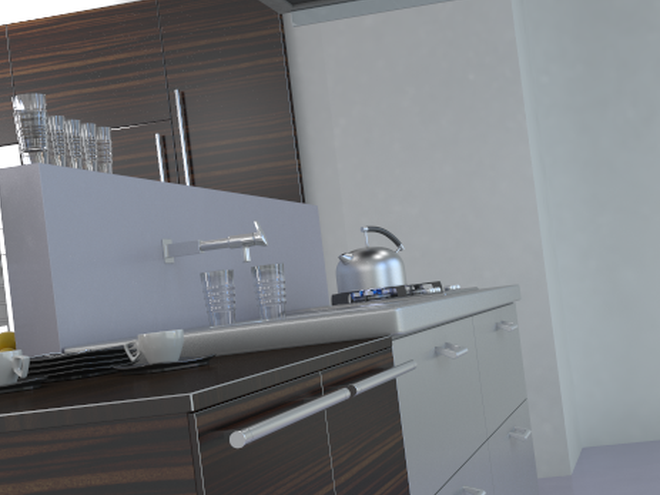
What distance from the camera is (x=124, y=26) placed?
627 centimetres

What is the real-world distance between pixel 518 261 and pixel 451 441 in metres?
2.91

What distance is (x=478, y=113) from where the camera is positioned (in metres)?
5.88

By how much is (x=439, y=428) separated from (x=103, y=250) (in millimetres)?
874

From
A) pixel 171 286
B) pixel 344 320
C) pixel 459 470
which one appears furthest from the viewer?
pixel 171 286

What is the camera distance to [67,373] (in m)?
2.28

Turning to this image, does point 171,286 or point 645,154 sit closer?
point 171,286

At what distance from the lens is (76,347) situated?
2679mm

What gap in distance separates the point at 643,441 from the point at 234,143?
2.61 metres

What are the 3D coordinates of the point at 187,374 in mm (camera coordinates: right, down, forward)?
(-215, 193, 1938)

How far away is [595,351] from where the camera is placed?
657cm

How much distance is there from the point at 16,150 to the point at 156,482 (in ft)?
17.0

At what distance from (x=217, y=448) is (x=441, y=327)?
1.61 meters

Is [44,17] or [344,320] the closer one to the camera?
[344,320]

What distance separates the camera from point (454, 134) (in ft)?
19.4

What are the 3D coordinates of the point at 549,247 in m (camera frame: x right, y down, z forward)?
(1.08, 0.00, 6.17)

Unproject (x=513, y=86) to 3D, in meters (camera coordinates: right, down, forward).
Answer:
(0.86, -0.75, 5.84)

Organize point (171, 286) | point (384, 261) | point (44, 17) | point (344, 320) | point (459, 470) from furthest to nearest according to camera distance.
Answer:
point (44, 17)
point (384, 261)
point (171, 286)
point (459, 470)
point (344, 320)

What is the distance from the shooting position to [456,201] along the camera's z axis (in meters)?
5.90

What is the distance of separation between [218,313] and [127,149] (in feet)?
12.2

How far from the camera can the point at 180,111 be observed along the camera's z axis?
614 cm

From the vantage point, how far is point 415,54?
5957 mm

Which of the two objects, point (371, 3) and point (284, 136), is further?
point (284, 136)
